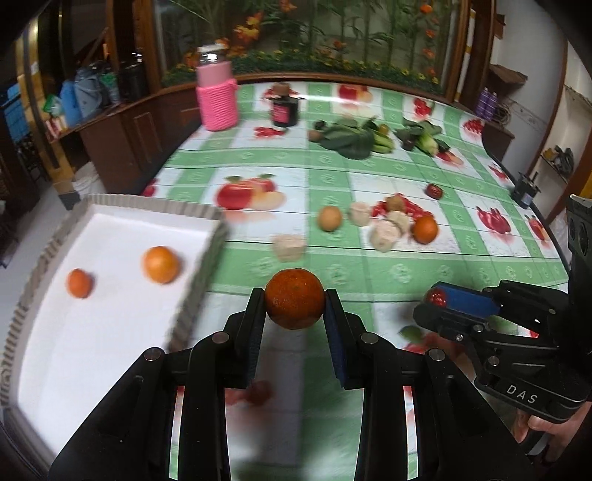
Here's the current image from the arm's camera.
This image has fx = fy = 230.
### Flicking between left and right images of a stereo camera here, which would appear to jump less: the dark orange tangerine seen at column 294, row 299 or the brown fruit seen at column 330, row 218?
the brown fruit

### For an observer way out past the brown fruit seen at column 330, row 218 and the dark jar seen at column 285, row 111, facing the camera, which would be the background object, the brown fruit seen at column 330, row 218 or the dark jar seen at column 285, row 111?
the brown fruit

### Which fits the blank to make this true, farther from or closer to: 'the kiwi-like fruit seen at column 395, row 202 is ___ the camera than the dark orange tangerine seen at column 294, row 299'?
farther from

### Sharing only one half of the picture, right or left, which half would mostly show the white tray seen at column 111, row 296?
left

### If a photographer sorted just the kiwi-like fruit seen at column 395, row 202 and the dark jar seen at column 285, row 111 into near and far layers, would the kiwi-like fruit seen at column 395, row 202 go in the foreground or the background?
the foreground

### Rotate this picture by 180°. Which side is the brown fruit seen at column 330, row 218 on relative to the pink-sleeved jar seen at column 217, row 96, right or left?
left

